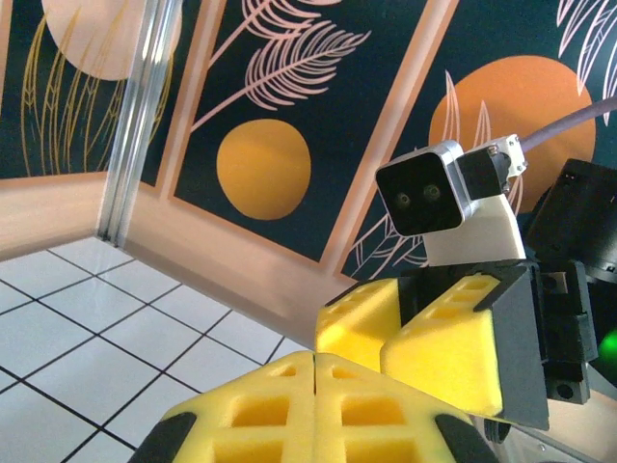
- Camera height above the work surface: 35.2 centimeters
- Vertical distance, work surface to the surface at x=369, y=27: 49.2 centimeters
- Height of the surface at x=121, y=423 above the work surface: 0.0 centimeters
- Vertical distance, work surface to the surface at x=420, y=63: 46.9 centimeters
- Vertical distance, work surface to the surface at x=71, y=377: 0.0 centimeters
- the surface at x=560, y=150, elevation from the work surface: 42.6 centimeters
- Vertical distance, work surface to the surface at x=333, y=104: 36.8 centimeters
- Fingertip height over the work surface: 29.4 centimeters
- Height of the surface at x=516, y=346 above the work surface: 30.4 centimeters
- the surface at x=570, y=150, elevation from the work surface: 43.0 centimeters
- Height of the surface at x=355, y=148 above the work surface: 31.7 centimeters
